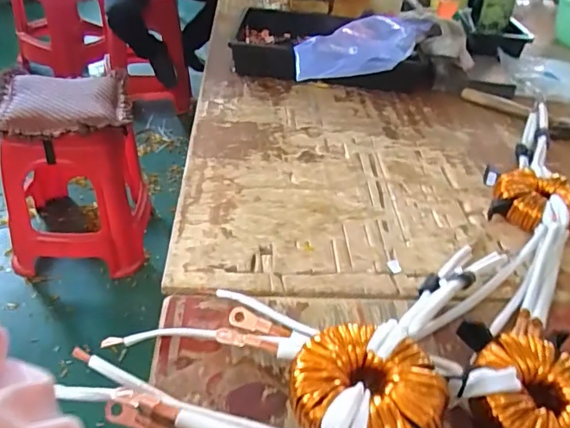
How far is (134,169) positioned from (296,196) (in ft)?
3.661

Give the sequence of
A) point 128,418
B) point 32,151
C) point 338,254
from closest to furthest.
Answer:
point 128,418 → point 338,254 → point 32,151

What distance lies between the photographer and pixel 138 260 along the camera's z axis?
1.537m

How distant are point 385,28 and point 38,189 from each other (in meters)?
1.283

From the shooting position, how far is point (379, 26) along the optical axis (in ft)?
3.255

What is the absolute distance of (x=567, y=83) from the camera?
103.8 centimetres

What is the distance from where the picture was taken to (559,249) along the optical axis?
57.0cm

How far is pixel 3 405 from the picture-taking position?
0.259 m

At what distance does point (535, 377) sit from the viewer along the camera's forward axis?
0.419m

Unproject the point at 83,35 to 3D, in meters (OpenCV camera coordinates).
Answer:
(-1.079, -0.952, 2.613)

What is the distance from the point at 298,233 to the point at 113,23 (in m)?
1.844

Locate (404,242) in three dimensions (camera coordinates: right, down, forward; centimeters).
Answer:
(14.5, 3.5, 59.3)

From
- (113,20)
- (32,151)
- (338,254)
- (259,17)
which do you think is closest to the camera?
(338,254)

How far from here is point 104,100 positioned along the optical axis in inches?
54.49

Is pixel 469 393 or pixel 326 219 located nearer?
pixel 469 393

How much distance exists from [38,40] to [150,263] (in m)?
1.627

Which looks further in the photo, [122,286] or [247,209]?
[122,286]

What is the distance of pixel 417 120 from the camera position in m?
0.866

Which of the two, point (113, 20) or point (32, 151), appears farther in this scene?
point (113, 20)

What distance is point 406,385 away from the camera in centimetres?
35.7

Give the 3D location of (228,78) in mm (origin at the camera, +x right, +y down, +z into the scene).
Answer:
(-108, -261, 941)

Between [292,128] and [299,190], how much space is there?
0.175 metres

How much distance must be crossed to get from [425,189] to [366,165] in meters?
0.093
